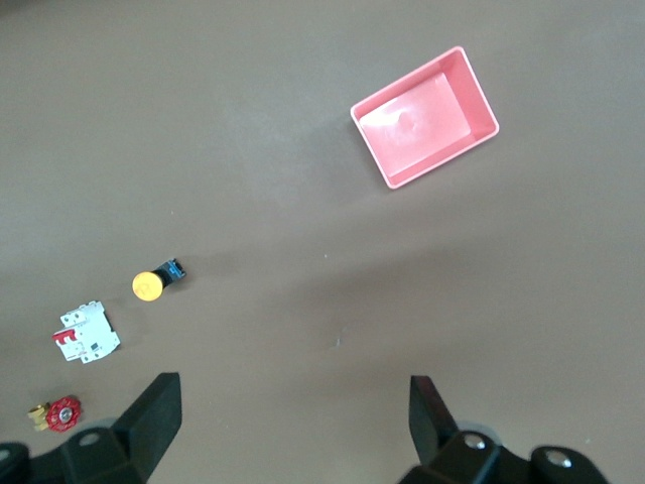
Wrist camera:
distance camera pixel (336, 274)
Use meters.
~0.566 m

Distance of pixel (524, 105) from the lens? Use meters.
~0.510 m

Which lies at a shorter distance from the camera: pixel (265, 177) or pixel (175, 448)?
Pixel (265, 177)

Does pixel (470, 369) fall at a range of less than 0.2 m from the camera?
No

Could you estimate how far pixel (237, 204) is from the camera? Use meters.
~0.553 m

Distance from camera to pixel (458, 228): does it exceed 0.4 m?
Yes

